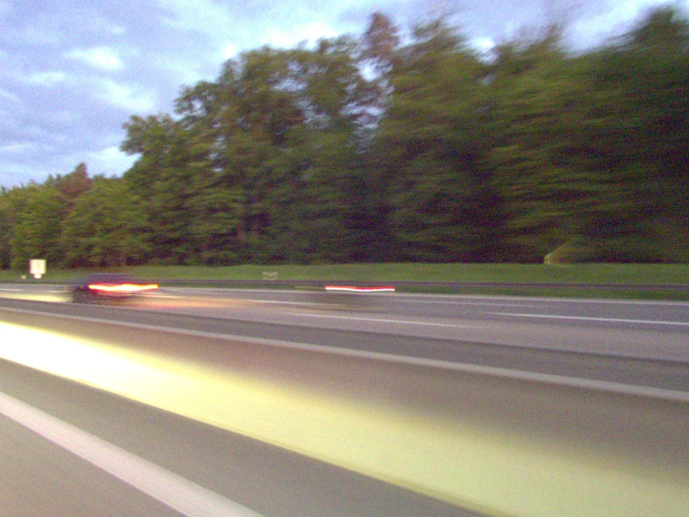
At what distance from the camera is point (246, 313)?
54.8 ft

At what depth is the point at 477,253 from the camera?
44.4 m

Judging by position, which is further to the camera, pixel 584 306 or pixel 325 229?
pixel 325 229

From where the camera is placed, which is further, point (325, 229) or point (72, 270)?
point (72, 270)

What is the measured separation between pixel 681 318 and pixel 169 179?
63.8 m

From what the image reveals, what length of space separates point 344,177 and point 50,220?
2084 inches

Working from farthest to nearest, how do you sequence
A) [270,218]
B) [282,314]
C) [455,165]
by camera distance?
[270,218], [455,165], [282,314]

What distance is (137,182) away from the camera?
252 feet

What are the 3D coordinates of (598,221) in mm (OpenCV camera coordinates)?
(16460, -2322, 32858)

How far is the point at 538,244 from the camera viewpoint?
3542 centimetres

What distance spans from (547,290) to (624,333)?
14.4 meters

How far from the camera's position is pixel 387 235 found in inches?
1833

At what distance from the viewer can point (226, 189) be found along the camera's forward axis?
63677 mm

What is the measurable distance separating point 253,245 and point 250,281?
14683mm

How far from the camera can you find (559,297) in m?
23.7

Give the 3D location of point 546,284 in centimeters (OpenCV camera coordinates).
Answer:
(990, 124, 2462)

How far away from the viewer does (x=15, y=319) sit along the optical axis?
7830 mm

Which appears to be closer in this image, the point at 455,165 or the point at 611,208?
the point at 611,208

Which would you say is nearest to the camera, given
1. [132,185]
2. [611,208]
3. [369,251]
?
[611,208]

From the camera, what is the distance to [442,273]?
33.8m

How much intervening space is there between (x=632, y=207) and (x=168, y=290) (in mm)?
30716

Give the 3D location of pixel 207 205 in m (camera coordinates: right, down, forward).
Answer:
(-16.81, -6.32, 57.14)

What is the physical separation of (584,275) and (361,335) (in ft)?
70.5
